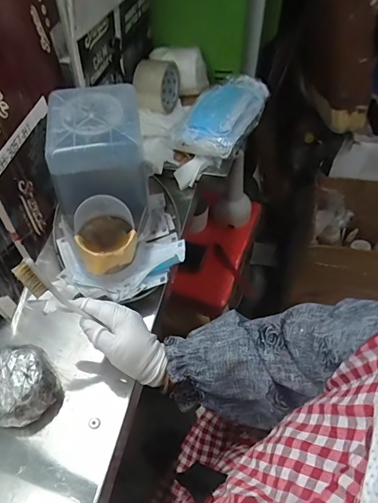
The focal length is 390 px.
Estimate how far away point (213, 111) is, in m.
0.71
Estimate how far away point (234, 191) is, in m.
0.87
